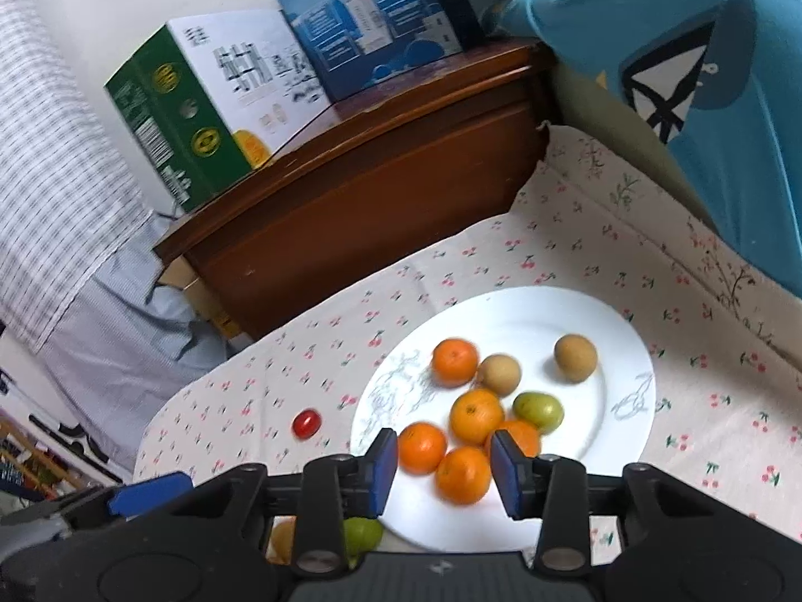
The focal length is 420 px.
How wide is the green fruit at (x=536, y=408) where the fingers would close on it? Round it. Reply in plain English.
Around 2 centimetres, I'd say.
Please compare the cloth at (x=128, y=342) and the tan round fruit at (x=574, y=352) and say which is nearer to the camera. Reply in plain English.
The tan round fruit, by the look of it.
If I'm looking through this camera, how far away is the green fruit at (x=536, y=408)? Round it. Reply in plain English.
The green fruit at (x=536, y=408) sits about 23 centimetres away.
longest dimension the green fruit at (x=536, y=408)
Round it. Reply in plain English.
It's 3 centimetres long.
